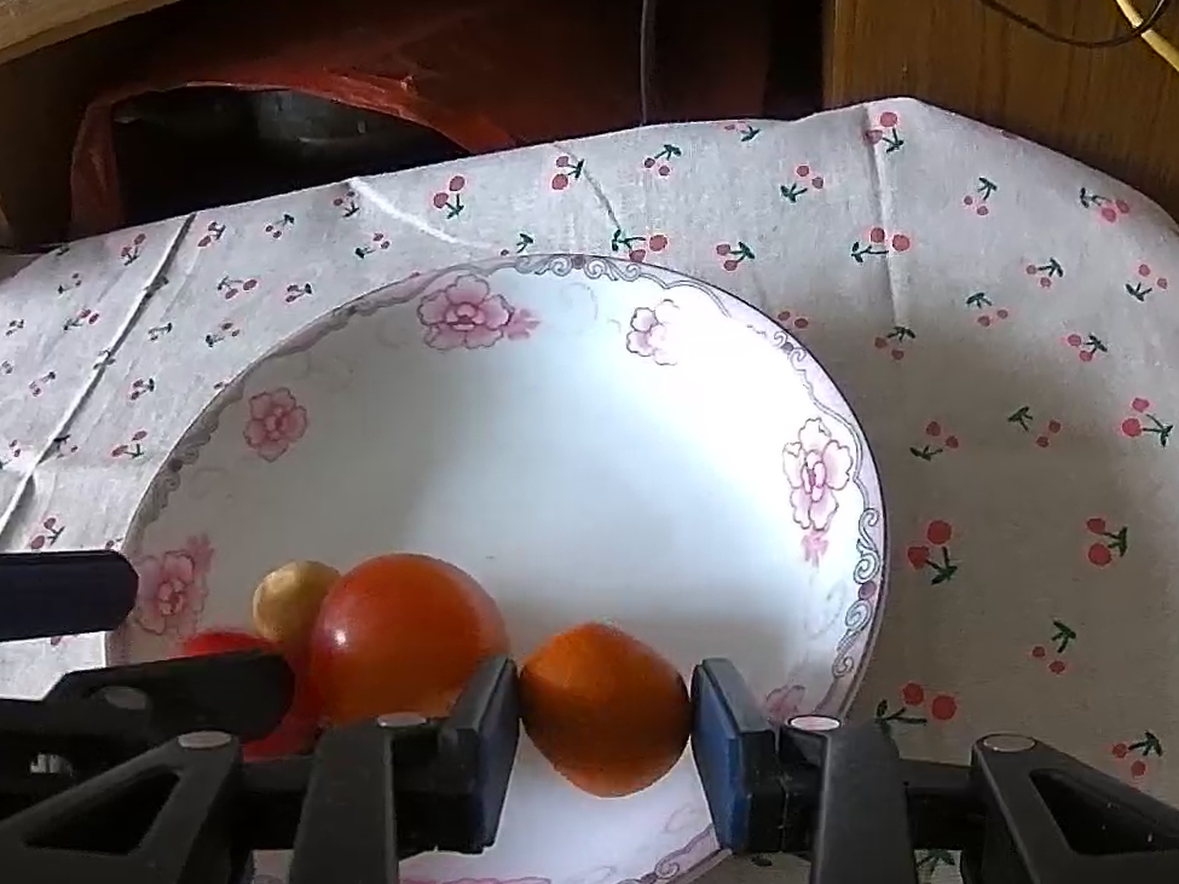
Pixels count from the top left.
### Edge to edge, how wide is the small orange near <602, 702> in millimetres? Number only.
27

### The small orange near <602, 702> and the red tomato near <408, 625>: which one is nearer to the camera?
small orange

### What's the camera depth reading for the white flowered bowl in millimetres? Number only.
238

